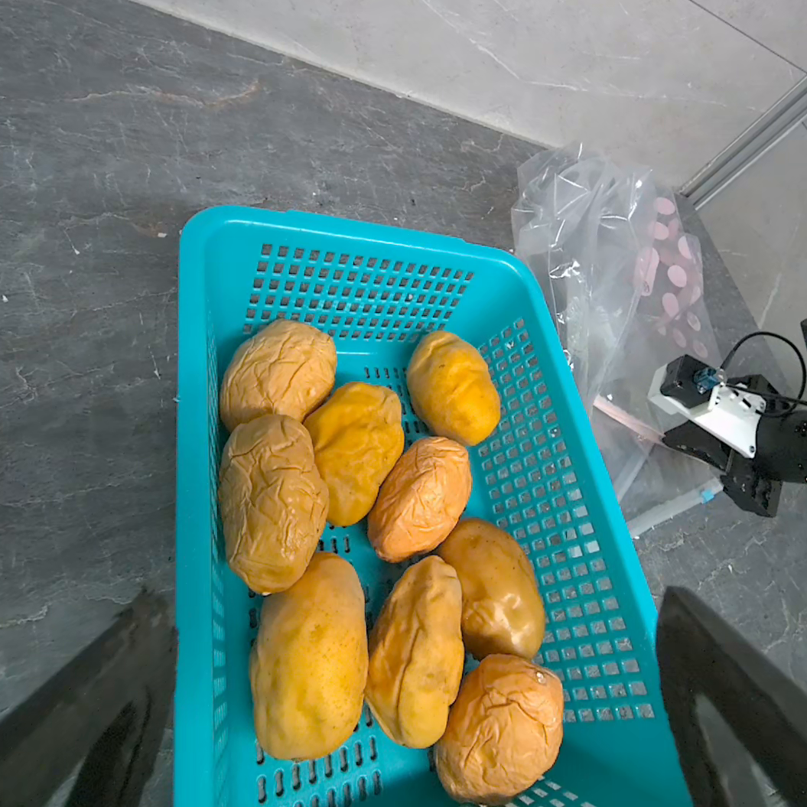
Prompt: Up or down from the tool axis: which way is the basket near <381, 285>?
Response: Down

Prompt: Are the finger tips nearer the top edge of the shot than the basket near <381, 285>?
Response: No

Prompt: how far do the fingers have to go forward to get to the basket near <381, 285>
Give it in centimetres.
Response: 29.9 cm

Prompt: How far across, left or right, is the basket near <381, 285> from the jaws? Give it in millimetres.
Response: Left 27 mm

